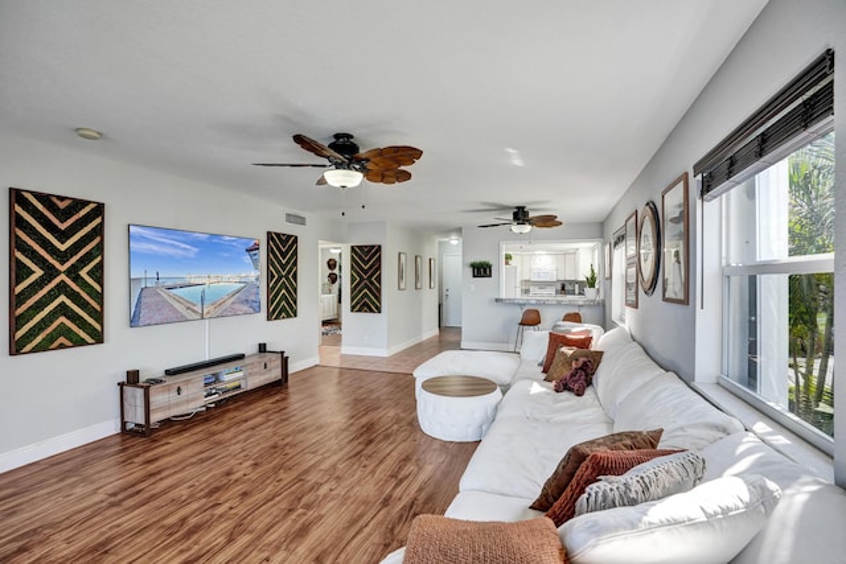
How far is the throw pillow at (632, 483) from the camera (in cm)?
109.6
